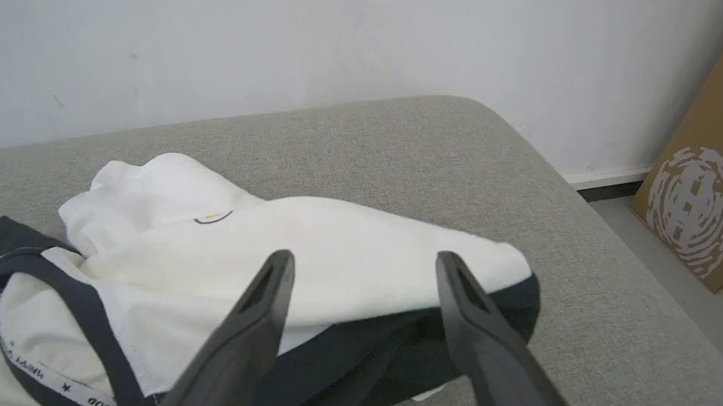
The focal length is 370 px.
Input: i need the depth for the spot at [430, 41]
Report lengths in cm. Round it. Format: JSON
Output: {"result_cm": 56}
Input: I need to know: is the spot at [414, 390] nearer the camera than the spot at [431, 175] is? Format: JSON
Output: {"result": true}
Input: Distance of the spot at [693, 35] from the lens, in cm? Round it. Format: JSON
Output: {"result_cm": 64}
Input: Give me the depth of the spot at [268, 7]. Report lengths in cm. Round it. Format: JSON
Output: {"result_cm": 48}
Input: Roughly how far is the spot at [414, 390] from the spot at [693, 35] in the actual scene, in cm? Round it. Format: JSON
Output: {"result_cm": 82}
